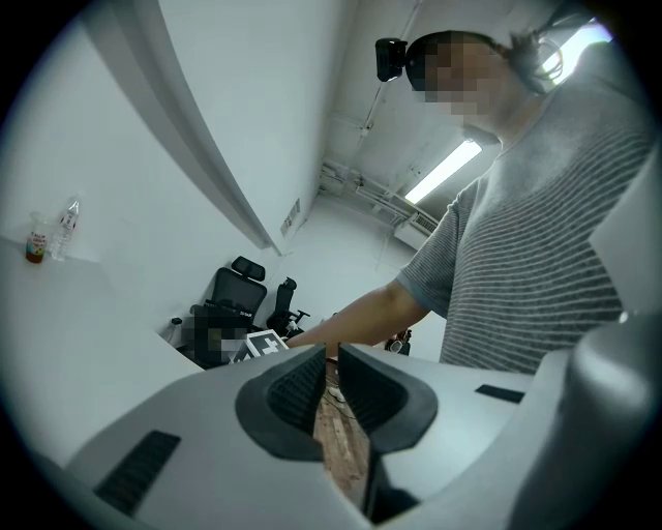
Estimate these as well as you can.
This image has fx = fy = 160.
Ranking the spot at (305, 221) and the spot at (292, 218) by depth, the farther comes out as the spot at (305, 221).
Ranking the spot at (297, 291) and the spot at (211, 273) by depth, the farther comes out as the spot at (297, 291).
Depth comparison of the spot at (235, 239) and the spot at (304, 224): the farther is the spot at (304, 224).
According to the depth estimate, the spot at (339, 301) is 3.1m from the camera.
